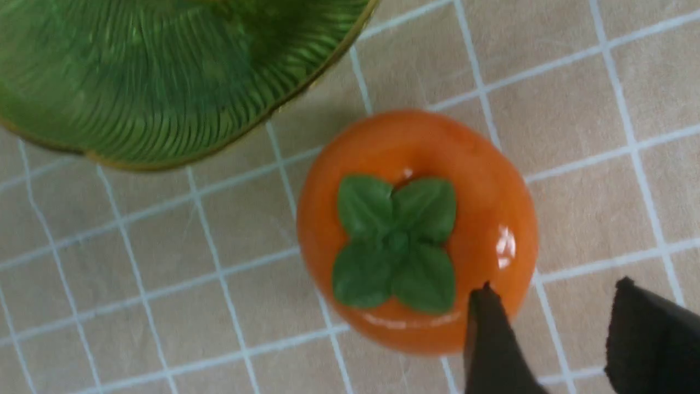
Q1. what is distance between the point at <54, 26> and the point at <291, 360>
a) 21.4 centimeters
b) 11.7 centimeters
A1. a)

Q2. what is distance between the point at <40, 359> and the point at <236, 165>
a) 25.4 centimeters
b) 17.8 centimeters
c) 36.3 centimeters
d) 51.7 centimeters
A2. b)

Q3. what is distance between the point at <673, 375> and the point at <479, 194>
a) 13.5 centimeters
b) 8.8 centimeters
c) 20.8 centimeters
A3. b)

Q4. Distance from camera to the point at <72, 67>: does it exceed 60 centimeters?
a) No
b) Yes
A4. a)

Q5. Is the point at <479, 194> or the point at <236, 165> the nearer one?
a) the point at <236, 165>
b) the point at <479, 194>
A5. b)

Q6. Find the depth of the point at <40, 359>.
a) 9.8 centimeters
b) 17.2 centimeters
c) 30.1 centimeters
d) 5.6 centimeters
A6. c)

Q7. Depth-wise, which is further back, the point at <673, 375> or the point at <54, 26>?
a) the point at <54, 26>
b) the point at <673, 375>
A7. a)

